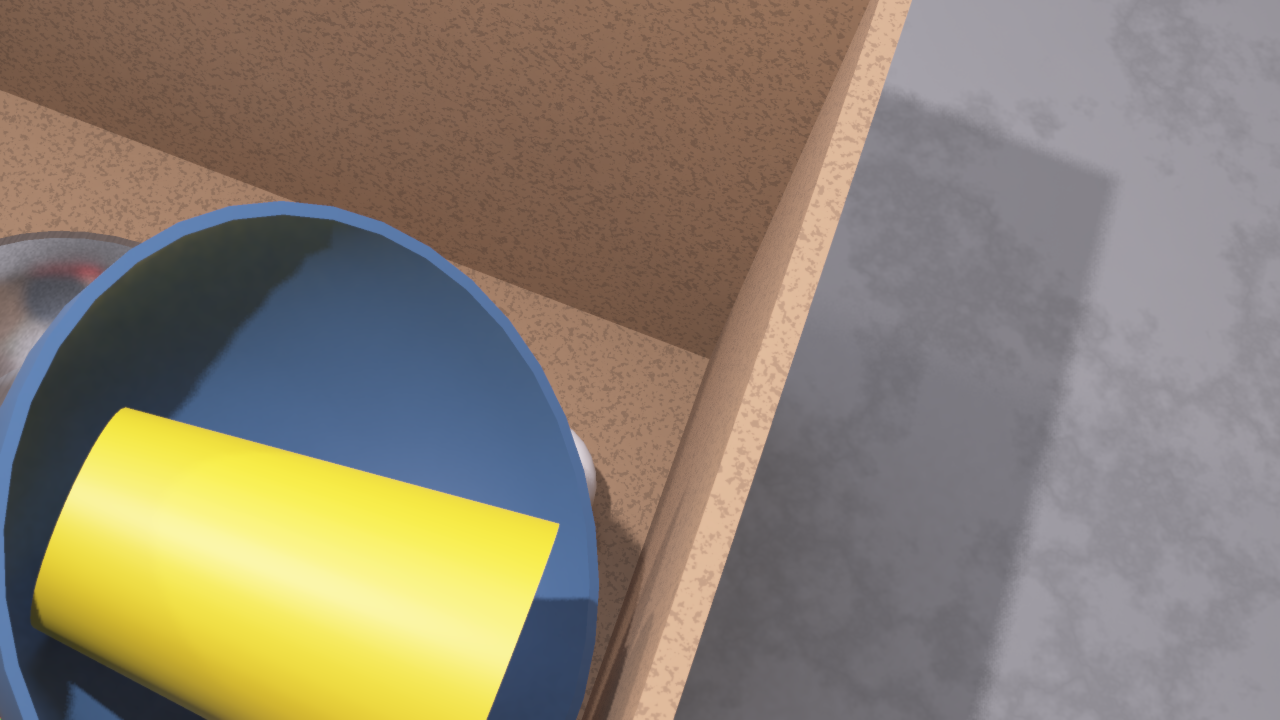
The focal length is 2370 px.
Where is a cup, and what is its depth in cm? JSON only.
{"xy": [284, 580], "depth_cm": 47.5}
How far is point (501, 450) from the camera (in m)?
0.567
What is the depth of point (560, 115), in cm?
66.4
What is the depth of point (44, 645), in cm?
51.3
